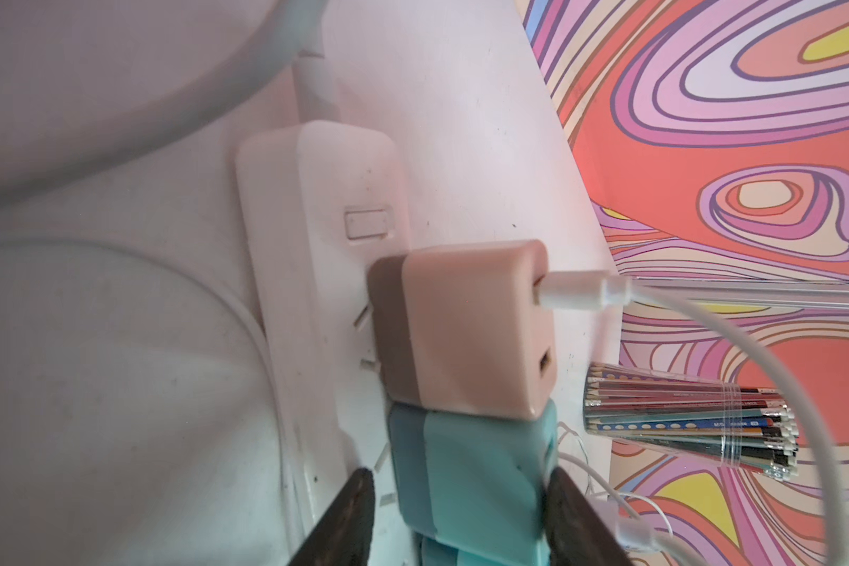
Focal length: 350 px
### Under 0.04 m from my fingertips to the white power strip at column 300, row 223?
no

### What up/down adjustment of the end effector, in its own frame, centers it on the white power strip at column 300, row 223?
up 0.062 m

